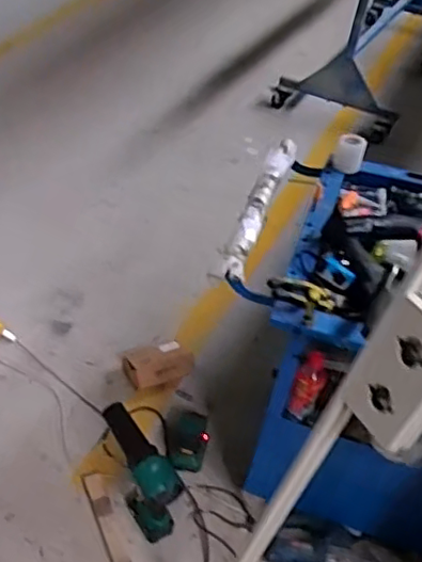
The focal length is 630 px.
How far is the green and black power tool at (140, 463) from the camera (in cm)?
159.1
